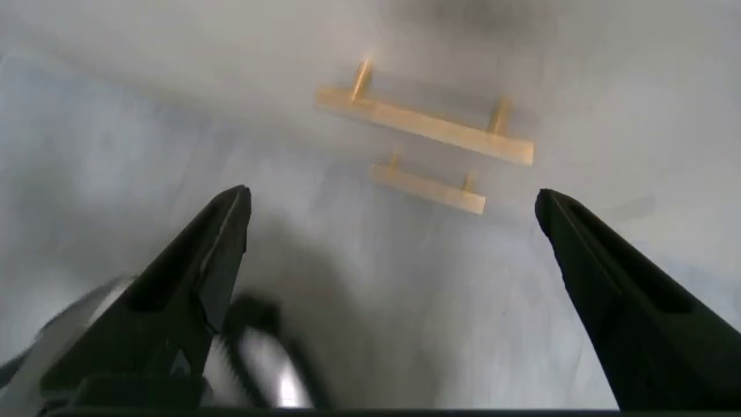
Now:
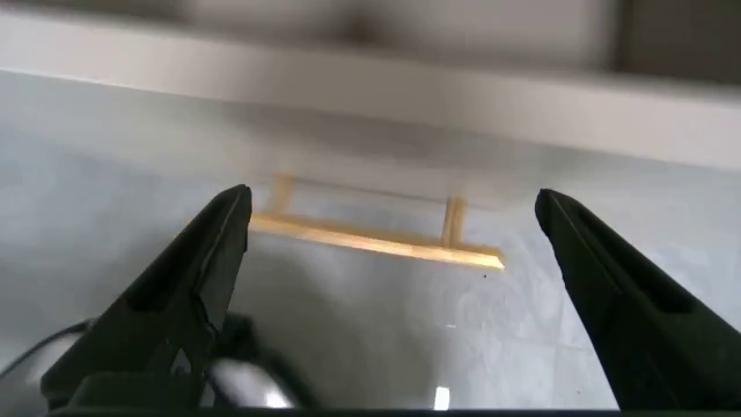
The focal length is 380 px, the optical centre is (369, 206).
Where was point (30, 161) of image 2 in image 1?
[123, 124]
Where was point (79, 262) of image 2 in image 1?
[143, 219]
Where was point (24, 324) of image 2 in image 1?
[91, 263]
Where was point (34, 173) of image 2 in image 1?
[123, 135]
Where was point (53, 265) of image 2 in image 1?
[123, 217]
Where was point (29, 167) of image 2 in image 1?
[121, 129]
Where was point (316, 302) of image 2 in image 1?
[340, 299]
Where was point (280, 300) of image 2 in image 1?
[308, 290]
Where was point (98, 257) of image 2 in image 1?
[160, 218]
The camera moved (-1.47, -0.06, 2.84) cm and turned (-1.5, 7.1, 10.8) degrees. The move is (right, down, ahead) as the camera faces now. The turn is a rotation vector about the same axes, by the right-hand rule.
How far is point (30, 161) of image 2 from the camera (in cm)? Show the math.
Same point in image 1: (123, 124)
Lens distortion: small
Corrected for the turn = (123, 124) rotated by (1.5, -7.1, -10.8) degrees = (35, 162)
Disparity in x = 35 - 30 = 5 px, too small to triangulate
Depth by eye ≈ 69.8 cm
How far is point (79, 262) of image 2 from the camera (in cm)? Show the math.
Same point in image 1: (143, 219)
Lens distortion: small
Corrected for the turn = (143, 219) rotated by (1.5, -7.1, -10.8) degrees = (81, 260)
Disparity in x = 81 - 79 = 2 px, too small to triangulate
Depth by eye ≈ 67.2 cm
